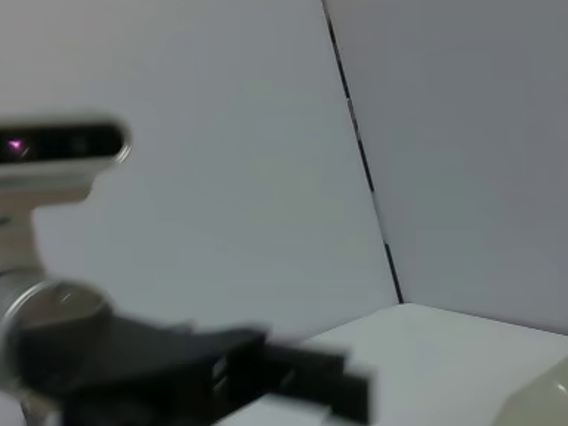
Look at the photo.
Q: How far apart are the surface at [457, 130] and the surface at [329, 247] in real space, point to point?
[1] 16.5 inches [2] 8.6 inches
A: [2] 8.6 inches
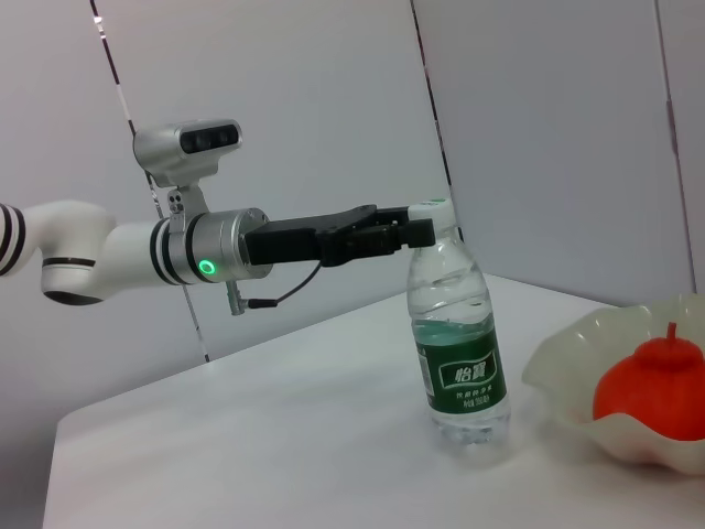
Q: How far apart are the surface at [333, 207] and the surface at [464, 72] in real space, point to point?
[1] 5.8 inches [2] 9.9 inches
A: [2] 9.9 inches
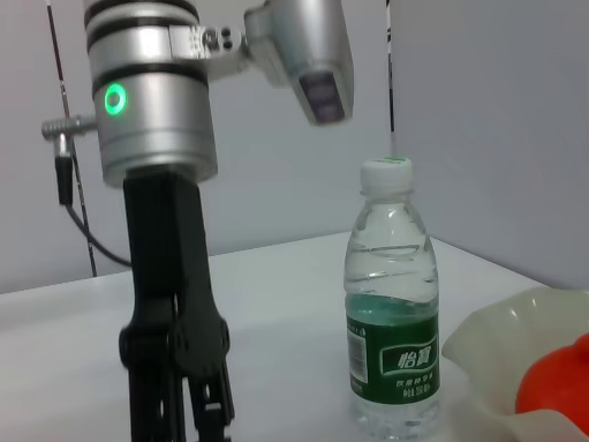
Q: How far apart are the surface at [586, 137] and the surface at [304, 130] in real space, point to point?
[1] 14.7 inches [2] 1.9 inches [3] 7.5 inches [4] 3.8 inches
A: [1] 14.7 inches
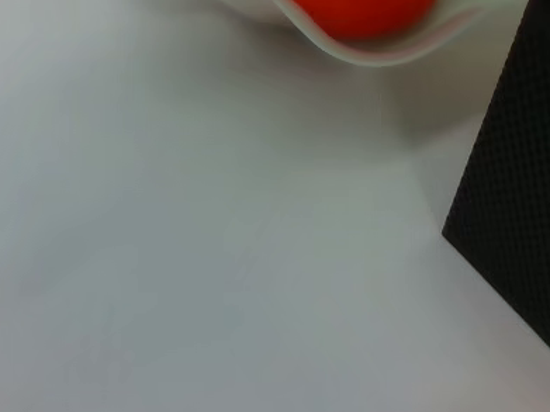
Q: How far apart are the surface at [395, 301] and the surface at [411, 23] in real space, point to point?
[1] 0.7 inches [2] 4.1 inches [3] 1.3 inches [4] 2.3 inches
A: [2] 4.1 inches
